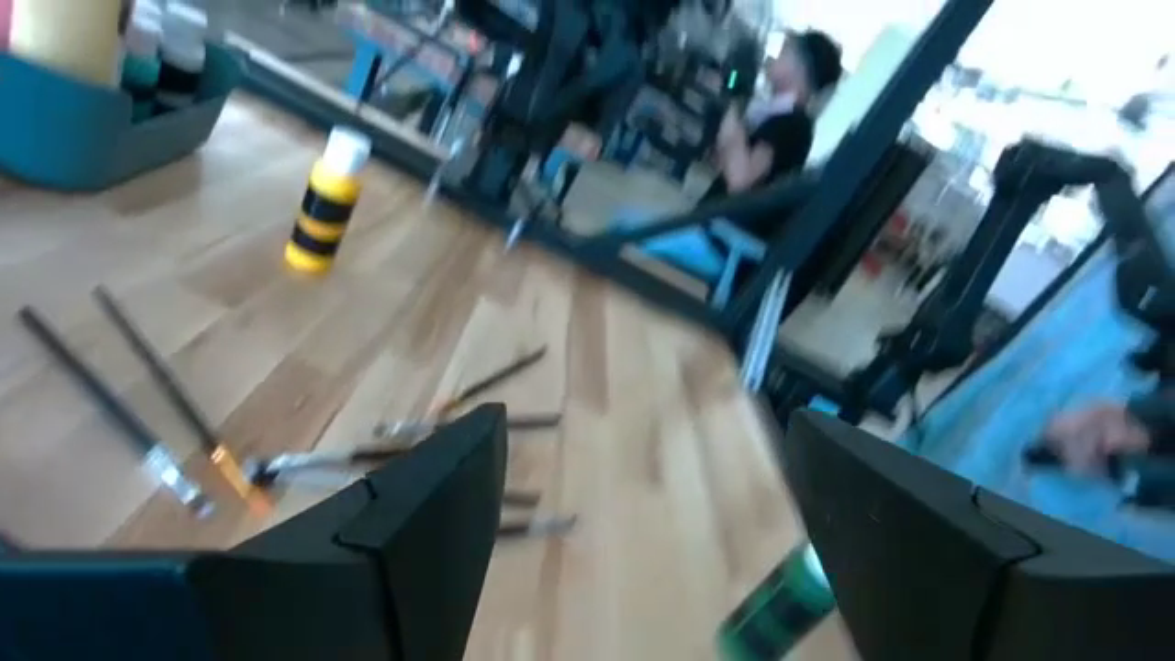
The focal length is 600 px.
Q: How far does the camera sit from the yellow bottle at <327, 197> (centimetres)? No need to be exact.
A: 41 cm
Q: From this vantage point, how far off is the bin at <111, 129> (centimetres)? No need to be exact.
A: 36 cm
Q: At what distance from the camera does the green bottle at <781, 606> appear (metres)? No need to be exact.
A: 0.31 m
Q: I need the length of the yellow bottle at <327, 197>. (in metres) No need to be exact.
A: 0.11 m
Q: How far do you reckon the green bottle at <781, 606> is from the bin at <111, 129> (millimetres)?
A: 474 mm
